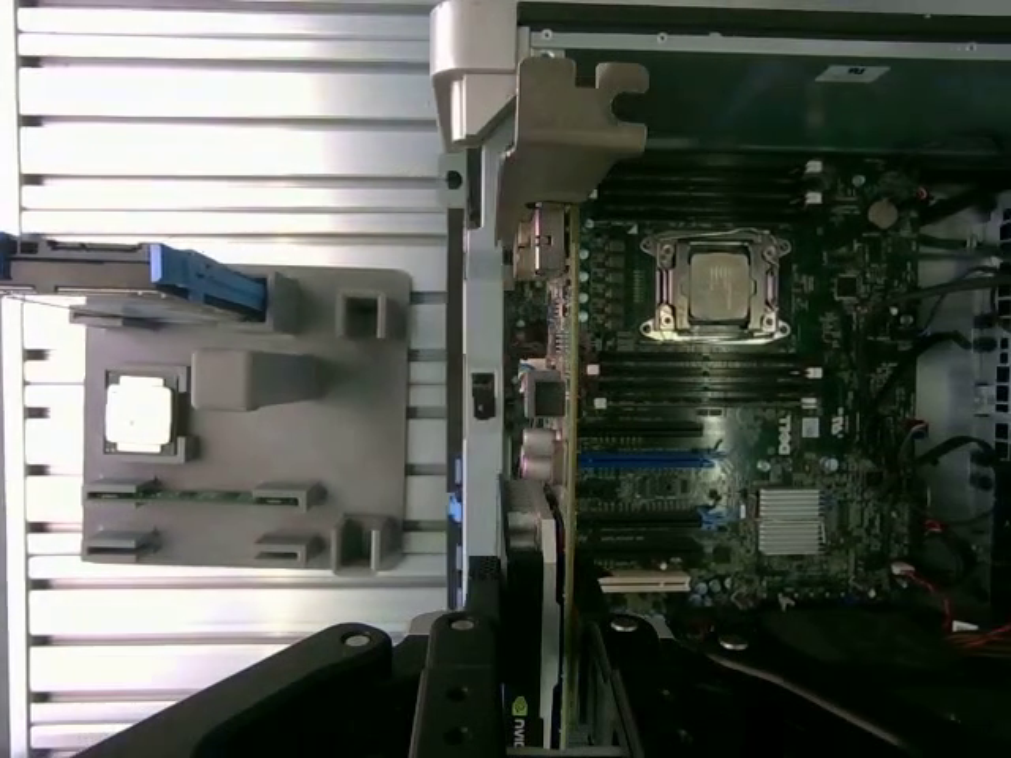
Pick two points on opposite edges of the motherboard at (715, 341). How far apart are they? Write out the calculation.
Physical size ≈ 29.8 cm
Edge pixels: (713, 165), (718, 604)
Size in the image = √((718 - 713)² + (604 - 165)²) = 439 px
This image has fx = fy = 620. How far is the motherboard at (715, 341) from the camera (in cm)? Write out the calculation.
Distance from the camera = focal length · physical size / size in the image = 620 · 29.8 / 439 = 42.1 cm
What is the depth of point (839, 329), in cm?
42.2
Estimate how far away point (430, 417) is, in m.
0.44
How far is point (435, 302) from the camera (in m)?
0.43
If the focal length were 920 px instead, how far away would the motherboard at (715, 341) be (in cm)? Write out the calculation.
Distance from the camera = focal length · physical size / size in the image = 920 · 29.8 / 439 = 62.5 cm
